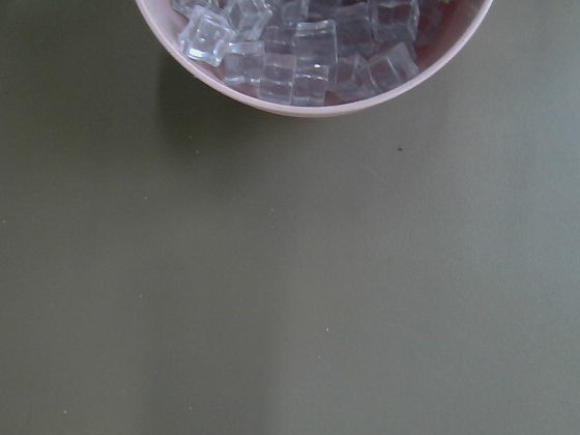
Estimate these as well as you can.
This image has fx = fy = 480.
| depth at the spot at pixel (513, 424) | 32.7cm |
| viewer distance to the spot at pixel (127, 185) | 34.1cm |
| the spot at pixel (240, 390) distance to camera | 33.4cm |
| camera depth of the spot at pixel (468, 378) | 32.9cm |
| the spot at pixel (1, 400) depth | 33.8cm |
